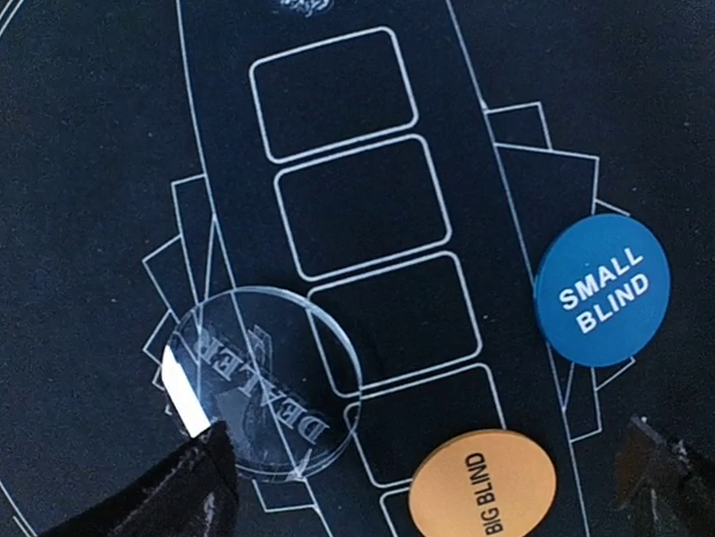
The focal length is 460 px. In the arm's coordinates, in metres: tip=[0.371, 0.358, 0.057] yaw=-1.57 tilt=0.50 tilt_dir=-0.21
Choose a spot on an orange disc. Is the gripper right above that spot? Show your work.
Orange disc: pixel (485, 486)
Spot straight below the gripper: (417, 402)
Offset right in the picture: about 0.021 m
Offset up in the picture: about -0.031 m
Picture right, in the arm's axes = (cos(yaw), sin(yaw)) = (cos(-1.57), sin(-1.57)) = (0.001, -1.000)
Picture up, in the arm's axes = (-sin(yaw), cos(yaw)) = (1.000, 0.001)
Move = offset right * picture right + offset up * picture up = 0.021 * (0.001, -1.000) + (-0.031) * (1.000, 0.001) = (-0.031, -0.021) m
Target = tip + move = (0.371, 0.358) + (-0.031, -0.021) = (0.340, 0.337) m
Distance to move = sqrt((-0.031)^2 + (-0.021)^2) = 0.037 m
Lined up (within 0.02 m)? 0.037 >= 0.02, so no
